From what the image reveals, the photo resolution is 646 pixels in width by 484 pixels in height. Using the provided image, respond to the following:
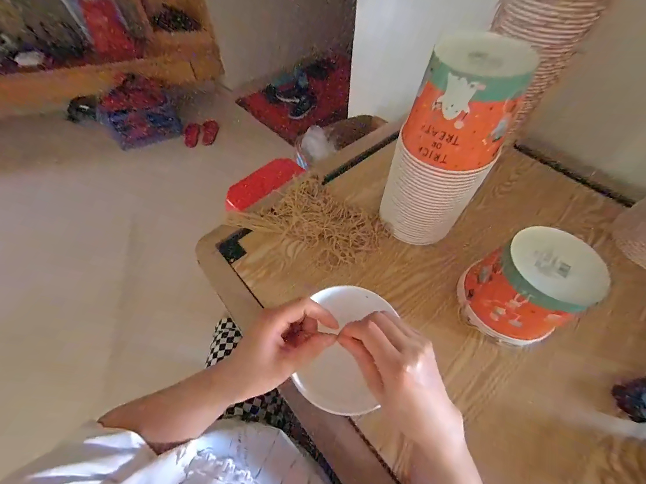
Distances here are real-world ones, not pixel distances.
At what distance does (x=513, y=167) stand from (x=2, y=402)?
1.179 meters

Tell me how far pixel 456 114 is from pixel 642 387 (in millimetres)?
516

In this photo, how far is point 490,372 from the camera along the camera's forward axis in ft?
1.552

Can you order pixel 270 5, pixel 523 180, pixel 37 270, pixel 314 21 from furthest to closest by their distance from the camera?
pixel 314 21 → pixel 270 5 → pixel 523 180 → pixel 37 270

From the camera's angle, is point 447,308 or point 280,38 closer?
point 447,308

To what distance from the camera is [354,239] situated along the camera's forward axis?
0.587 metres

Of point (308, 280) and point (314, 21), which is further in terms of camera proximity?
point (314, 21)

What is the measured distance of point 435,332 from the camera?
50.7 cm

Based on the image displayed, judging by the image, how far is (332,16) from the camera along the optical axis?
95.2 cm

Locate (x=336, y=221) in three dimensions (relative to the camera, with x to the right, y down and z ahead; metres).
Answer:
(0.031, -0.045, 0.607)

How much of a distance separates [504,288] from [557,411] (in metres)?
0.222

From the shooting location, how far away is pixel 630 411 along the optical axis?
0.423 metres

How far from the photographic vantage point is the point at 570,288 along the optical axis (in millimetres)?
382

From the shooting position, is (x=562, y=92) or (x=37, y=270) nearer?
(x=37, y=270)

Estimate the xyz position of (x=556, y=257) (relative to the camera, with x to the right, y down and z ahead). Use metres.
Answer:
(0.356, 0.023, 0.417)

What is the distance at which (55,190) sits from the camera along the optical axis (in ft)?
1.552

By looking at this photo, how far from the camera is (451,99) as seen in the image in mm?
360

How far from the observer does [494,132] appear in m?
0.386

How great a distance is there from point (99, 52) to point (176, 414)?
54.7 centimetres

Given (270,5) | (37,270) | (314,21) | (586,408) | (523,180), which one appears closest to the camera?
(586,408)

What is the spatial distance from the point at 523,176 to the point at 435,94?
1.599 ft

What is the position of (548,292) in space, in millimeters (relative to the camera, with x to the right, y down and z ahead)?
(305, 68, 370)

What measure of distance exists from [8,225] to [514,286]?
790 millimetres
